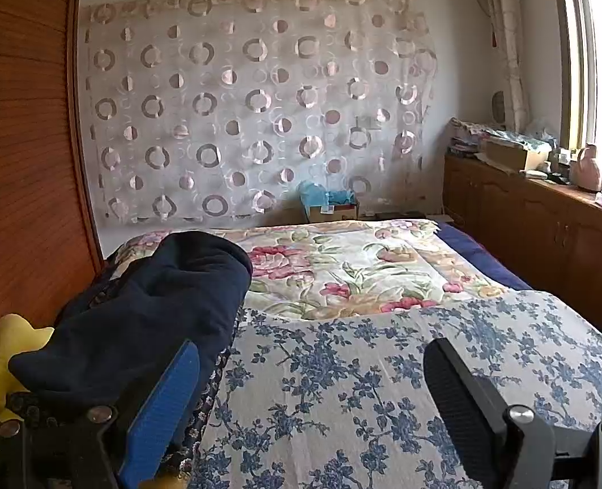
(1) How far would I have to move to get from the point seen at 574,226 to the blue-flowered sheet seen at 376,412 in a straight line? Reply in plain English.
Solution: Looks like 1.5m.
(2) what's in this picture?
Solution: a bedroom with a bed under floral covers, a dark piece of fabric on the left, wooden cabinets on the right and a circle-patterned sheer hanging on the back wall, seen past a gripper's two fingers.
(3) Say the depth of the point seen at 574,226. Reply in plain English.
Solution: The point seen at 574,226 sits about 1.2m away.
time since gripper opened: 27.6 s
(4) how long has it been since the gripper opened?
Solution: 27.6 s
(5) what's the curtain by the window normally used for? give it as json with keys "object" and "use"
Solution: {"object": "curtain", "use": "blocking light and giving privacy"}
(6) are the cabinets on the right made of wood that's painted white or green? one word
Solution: brown
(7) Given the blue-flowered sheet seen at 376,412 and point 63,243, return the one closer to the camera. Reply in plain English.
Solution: The blue-flowered sheet seen at 376,412.
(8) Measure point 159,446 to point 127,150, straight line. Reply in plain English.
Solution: Approximately 2.1m.
